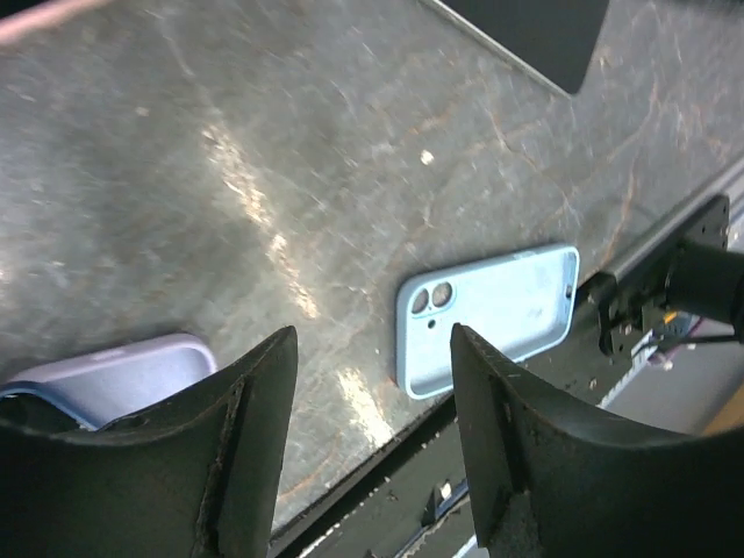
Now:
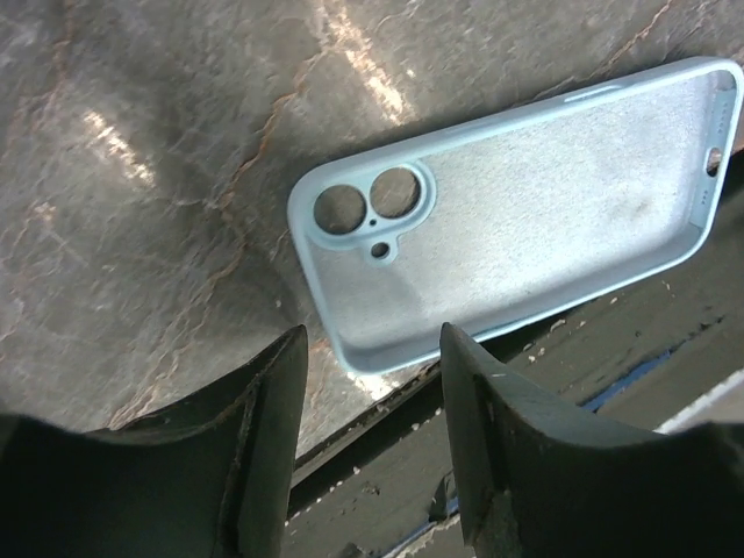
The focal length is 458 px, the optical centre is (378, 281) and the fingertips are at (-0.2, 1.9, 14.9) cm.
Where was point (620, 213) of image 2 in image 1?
[531, 314]
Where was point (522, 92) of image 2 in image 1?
[496, 251]
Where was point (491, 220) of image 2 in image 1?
[478, 312]
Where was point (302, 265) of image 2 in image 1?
[397, 329]
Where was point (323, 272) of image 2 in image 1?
[407, 333]
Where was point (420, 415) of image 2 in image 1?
[427, 436]
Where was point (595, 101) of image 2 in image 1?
[525, 259]
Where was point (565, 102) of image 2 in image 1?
[515, 258]
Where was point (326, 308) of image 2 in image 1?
[403, 355]
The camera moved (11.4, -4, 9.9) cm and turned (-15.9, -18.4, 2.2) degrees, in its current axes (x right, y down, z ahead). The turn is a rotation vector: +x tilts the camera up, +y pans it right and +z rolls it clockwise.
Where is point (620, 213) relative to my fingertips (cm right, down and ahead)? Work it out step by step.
Same point in image 1: (531, 314)
Lens distortion: small
With the camera's turn undone = (531, 314) rotated by (15.9, 18.4, -2.2) degrees = (727, 168)
Disparity in x = 727 − 620 = 107 px
Pixels from centre = 727 − 378 = 349 px
Depth = (focal length × move right − pixels from centre × move ahead) / disparity = (458 × 11.4 − 349 × 9.9) / 107 = (5221.2 − 3455.1) / 107 = 1766.1 / 107 = 16.5 cm
Right of the camera = (x − centre x) × depth / focal length = (620 − 378) × 16.5 / 458 = 8.7 cm
Down from the camera = (y − centre y) × depth / focal length = (213 − 281) × 16.5 / 458 = -2.4 cm
From the fingertips = (right, down, depth) − fingertips = (8.7, -2.4, 16.5) − (-0.2, 1.9, 14.9) = (8.9, -4.3, 1.6) cm
Between the fingers? no
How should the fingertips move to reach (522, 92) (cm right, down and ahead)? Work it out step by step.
Same point in image 1: (496, 251)
Lens distortion: small
With the camera's turn undone = (496, 251) rotated by (15.9, 18.4, -2.2) degrees = (685, 91)
Disparity in x = 685 − 522 = 163 px
Pixels from centre = 685 − 378 = 307 px
Depth = (focal length × move right − pixels from centre × move ahead) / disparity = (458 × 11.4 − 307 × 9.9) / 163 = (5221.2 − 3039.3) / 163 = 2181.9 / 163 = 13.4 cm
Right of the camera = (x − centre x) × depth / focal length = (522 − 378) × 13.4 / 458 = 4.2 cm
Down from the camera = (y − centre y) × depth / focal length = (92 − 281) × 13.4 / 458 = -5.5 cm
From the fingertips = (right, down, depth) − fingertips = (4.2, -5.5, 13.4) − (-0.2, 1.9, 14.9) = (4.4, -7.4, -1.5) cm
Between the fingers? no
